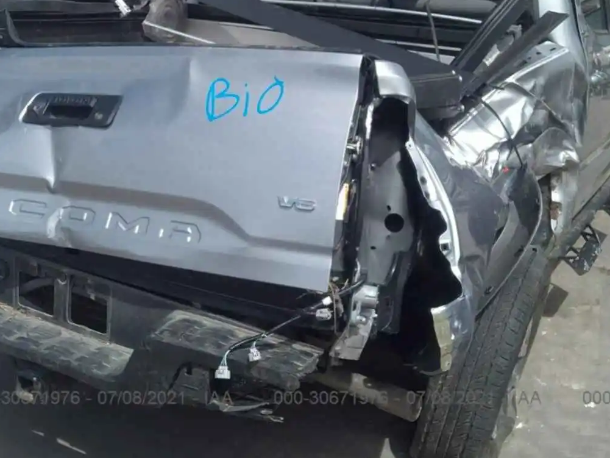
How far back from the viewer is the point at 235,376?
2.56 metres

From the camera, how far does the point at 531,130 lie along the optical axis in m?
3.37

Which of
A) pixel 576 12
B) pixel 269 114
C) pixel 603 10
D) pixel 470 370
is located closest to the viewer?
pixel 269 114

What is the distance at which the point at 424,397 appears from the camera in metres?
3.05

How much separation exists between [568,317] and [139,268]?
298 cm

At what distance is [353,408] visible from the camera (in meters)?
3.94

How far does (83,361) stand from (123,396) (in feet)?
0.65

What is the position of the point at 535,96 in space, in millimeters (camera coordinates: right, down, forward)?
(844, -485, 3440)

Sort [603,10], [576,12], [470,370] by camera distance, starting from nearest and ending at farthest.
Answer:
[470,370] < [576,12] < [603,10]

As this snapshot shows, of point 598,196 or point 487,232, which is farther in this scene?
point 598,196

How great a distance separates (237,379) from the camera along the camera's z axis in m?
2.58

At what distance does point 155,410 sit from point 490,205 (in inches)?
67.7

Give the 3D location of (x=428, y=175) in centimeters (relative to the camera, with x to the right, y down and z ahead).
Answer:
(33, -15, 256)

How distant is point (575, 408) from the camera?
416 cm

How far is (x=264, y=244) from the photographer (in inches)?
97.6

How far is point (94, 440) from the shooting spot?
3.59 m

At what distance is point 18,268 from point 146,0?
1.48 m

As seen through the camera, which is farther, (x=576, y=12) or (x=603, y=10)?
(x=603, y=10)

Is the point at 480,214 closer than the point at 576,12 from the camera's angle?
Yes

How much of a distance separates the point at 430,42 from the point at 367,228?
184 cm

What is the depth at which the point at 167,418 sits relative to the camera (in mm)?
3757

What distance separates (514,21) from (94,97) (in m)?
1.70

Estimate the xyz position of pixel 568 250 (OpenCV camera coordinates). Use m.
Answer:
(1.27, 0.10, 4.59)
